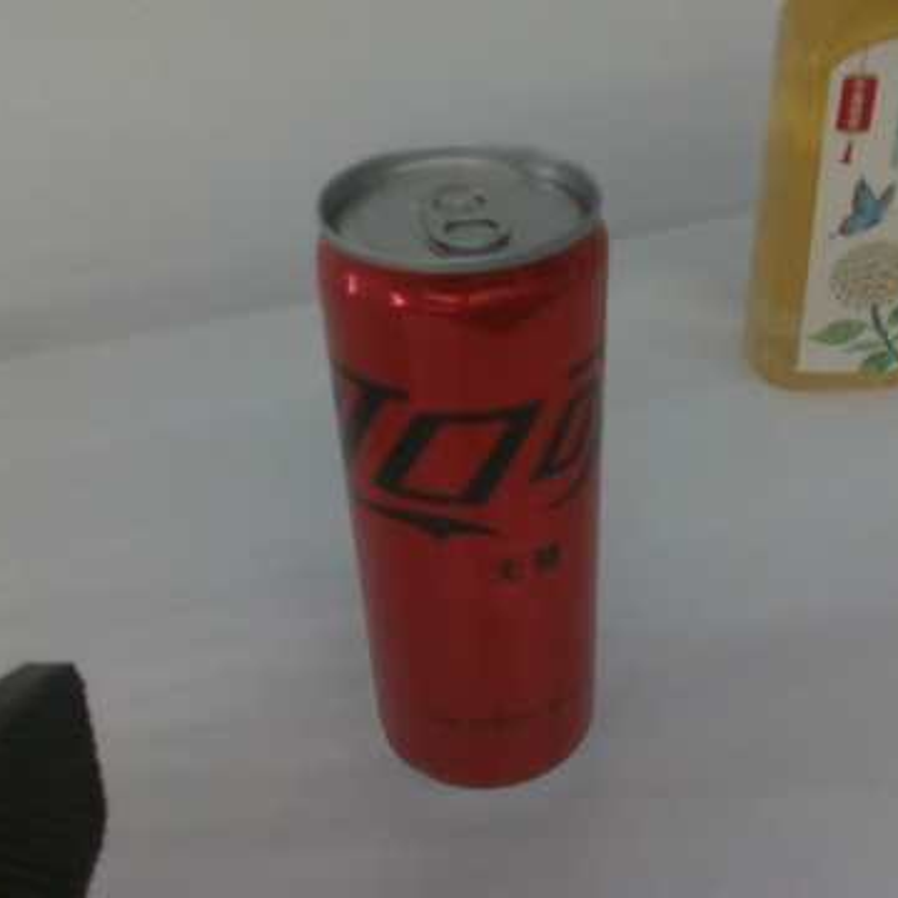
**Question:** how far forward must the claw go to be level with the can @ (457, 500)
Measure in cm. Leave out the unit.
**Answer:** 10.3

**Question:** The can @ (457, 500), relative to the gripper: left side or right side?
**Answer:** left

